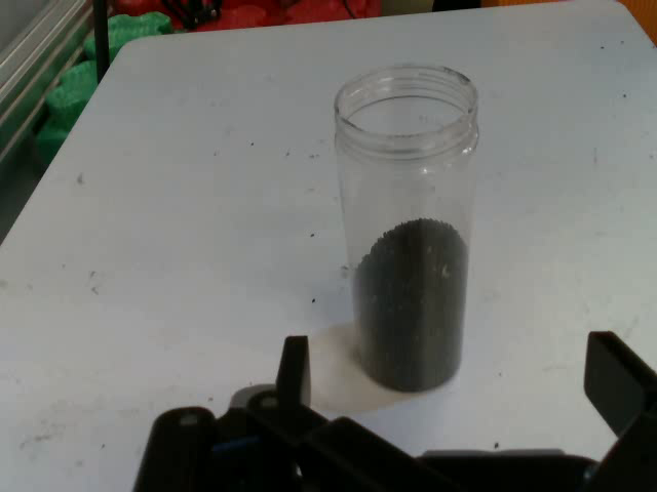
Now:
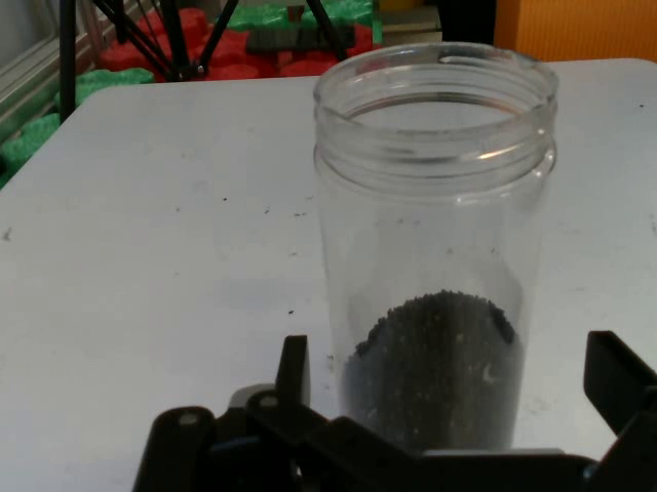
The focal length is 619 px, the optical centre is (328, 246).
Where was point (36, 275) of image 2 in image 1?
[110, 211]
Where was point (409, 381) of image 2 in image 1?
[396, 277]
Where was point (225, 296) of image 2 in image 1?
[261, 225]
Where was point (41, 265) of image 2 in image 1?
[112, 204]
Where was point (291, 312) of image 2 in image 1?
[312, 235]
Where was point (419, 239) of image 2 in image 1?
[398, 193]
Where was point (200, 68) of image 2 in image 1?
[213, 12]
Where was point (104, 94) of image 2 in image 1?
[133, 46]
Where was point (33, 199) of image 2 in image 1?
[93, 147]
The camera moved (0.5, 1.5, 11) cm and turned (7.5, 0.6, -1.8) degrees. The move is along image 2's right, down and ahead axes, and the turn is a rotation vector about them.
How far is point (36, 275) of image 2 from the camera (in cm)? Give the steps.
Same point in image 1: (110, 211)
Lens distortion: small
Corrected for the turn = (110, 211) rotated by (-7.5, -0.6, 1.8) degrees = (103, 285)
Parallax in x = 103 - 36 = 67 px
Pixels from centre = 103 - 328 = -225 px
Depth = (focal length * move right - pixels from centre * move ahead) / parallax = (619 * 0.5 - (-225) * 11) / 67 = (309.5 - (-2475)) / 67 = 2784.5 / 67 = 41.6 cm
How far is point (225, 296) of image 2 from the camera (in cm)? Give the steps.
Same point in image 1: (261, 225)
Lens distortion: small
Corrected for the turn = (261, 225) rotated by (-7.5, -0.6, 1.8) degrees = (254, 304)
Parallax in x = 254 - 225 = 29 px
Pixels from centre = 254 - 328 = -74 px
Depth = (focal length * move right - pixels from centre * move ahead) / parallax = (619 * 0.5 - (-74) * 11) / 29 = (309.5 - (-814)) / 29 = 1123.5 / 29 = 38.7 cm
